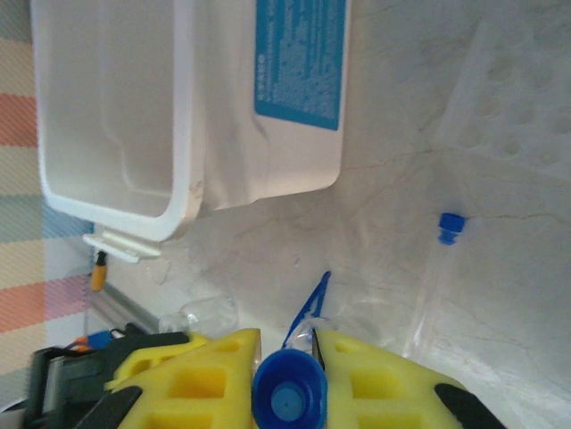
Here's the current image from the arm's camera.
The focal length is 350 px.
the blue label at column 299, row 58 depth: 23.1 cm
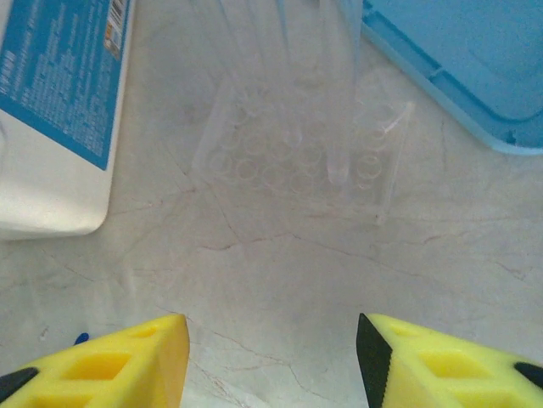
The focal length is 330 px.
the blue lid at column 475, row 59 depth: 23.7 cm
